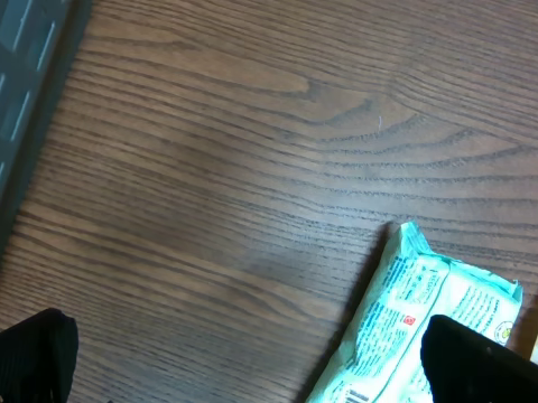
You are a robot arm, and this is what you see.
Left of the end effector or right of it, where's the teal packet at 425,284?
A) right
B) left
A
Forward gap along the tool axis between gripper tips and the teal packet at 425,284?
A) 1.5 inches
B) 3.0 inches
B
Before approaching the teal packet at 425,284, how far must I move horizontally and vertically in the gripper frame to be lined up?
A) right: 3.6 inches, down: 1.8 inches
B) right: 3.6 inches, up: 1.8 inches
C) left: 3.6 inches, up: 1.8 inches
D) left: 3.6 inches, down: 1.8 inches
A
